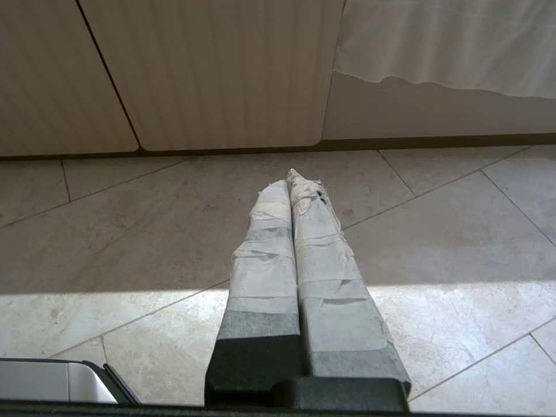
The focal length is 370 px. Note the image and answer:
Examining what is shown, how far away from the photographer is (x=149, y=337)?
0.694m

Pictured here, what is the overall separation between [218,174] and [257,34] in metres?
0.357

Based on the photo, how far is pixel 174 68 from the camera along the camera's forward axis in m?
0.684

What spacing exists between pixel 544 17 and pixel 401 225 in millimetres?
442

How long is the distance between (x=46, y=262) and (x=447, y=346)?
0.822m

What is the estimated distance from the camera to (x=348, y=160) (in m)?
0.924

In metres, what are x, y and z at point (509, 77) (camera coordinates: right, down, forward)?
(0.448, -0.253, 0.740)

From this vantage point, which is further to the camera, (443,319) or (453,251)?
(453,251)

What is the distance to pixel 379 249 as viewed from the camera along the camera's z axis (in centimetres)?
79.8

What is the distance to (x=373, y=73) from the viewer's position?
28.23 inches

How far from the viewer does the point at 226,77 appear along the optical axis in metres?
0.711

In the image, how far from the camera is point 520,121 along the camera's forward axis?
2.865ft

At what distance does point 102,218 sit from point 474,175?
870 mm

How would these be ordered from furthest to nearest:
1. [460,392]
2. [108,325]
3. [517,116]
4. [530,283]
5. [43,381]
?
[517,116]
[530,283]
[108,325]
[460,392]
[43,381]

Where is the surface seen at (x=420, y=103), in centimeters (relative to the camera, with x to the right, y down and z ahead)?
(30.3, -22.4, 81.1)

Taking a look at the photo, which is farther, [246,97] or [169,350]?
[246,97]

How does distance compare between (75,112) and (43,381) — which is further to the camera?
(75,112)

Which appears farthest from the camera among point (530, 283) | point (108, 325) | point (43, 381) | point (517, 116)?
point (517, 116)

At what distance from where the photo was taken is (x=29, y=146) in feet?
2.754

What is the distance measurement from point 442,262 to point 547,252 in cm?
22.7

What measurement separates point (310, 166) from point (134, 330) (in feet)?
1.742

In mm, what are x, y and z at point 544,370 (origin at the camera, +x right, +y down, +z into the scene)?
(472, 287, 677)

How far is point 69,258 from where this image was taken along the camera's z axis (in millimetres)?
777
